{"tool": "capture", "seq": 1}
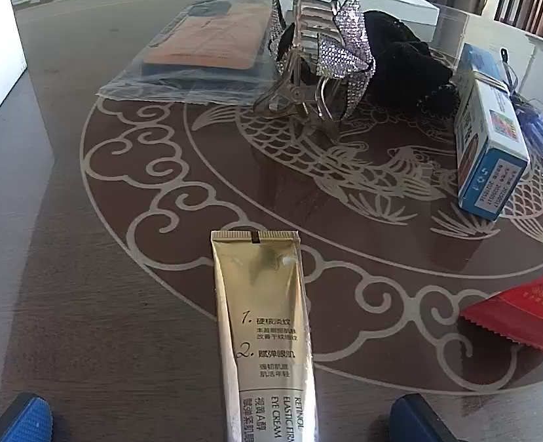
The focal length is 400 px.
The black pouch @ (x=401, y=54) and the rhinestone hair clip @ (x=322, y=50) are 3.1 in apart.
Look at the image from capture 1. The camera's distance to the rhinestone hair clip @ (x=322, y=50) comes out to 6.6 in.
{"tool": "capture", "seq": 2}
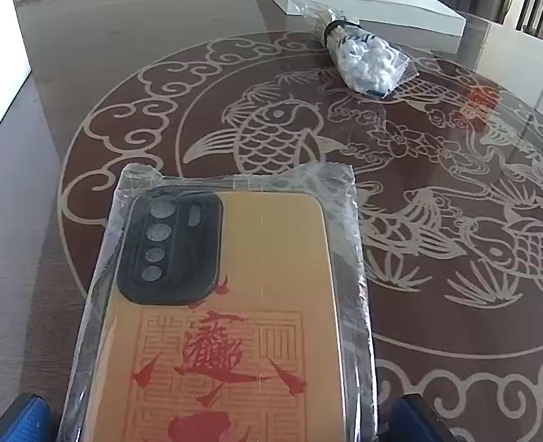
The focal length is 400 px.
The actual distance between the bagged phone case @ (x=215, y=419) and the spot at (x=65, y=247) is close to 3.8 in.
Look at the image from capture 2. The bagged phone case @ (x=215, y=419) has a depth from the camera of 3.2 in.
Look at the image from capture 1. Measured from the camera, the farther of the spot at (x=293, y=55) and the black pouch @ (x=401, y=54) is the black pouch @ (x=401, y=54).
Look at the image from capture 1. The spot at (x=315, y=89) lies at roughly 7.2 in from the camera.
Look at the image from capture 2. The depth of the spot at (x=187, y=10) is 13.2 in.
